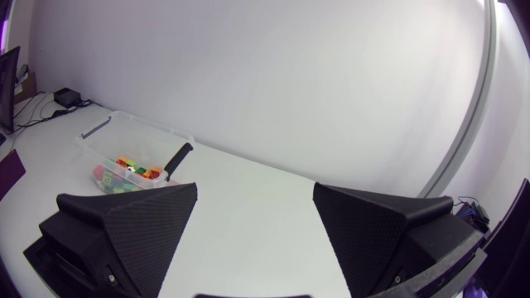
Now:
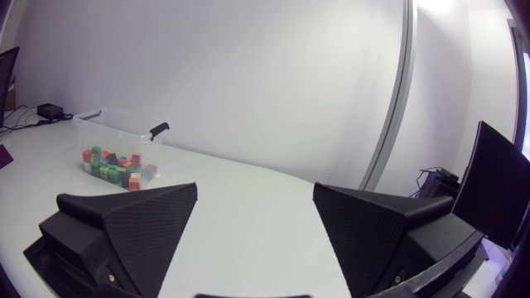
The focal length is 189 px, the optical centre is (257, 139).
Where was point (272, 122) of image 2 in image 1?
[321, 130]
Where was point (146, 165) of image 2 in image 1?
hidden
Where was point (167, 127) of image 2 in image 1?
[191, 148]
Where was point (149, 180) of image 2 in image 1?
hidden
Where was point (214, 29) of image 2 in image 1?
[256, 5]
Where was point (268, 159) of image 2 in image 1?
[310, 168]
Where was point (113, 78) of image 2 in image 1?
[131, 62]
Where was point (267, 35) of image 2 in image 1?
[326, 19]
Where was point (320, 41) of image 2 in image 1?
[390, 37]
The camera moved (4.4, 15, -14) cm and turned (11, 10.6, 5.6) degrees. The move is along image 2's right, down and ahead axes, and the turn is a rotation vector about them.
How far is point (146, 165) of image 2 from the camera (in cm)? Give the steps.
Match in image 1: hidden, so can't triangulate
Depth ≈ 44.4 cm
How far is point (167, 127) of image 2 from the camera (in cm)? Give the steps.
Match in image 1: (191, 148)
Lens distortion: too large to triangulate
Depth ≈ 49.7 cm
